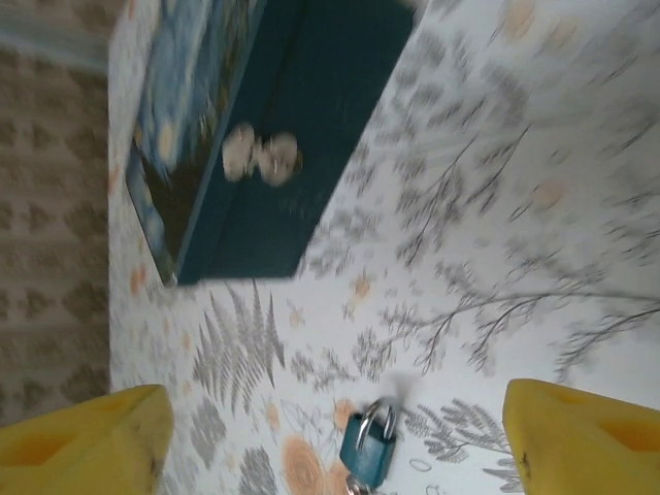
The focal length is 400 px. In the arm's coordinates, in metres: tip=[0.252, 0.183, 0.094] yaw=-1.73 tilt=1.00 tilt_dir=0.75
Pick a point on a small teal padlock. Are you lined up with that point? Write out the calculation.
Small teal padlock: pixel (367, 446)
Where the gripper would land if lowered vertically: (513, 358)
Gap right in the picture ≈ -0.068 m
Gap up in the picture ≈ -0.046 m
Picture right, in the arm's axes = (cos(yaw), sin(yaw)) = (cos(-1.73), sin(-1.73)) = (-0.159, -0.987)
Picture up, in the arm's axes = (-sin(yaw), cos(yaw)) = (0.987, -0.159)
Move = gap right * picture right + gap up * picture up = -0.068 * (-0.159, -0.987) + (-0.046) * (0.987, -0.159) = (-0.035, 0.074) m
New position = tip + move = (0.252, 0.183) + (-0.035, 0.074) = (0.217, 0.257) m
Length of the move = sqrt((-0.035)^2 + 0.074^2) = 0.082 m
Lined up (within 0.02 m)? 0.082 >= 0.02, so no
